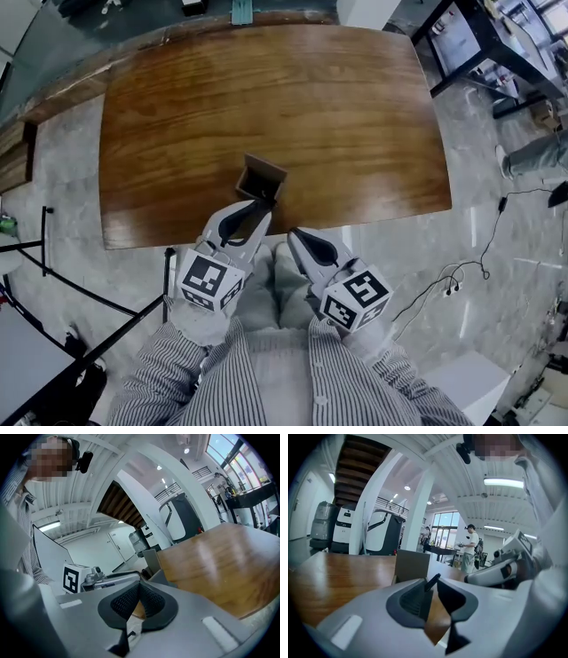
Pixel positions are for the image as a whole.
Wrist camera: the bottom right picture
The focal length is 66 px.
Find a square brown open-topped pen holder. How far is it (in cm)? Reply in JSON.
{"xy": [411, 564], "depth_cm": 15.7}
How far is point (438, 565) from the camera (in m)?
0.566
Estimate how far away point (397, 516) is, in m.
1.190
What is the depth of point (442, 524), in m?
6.620
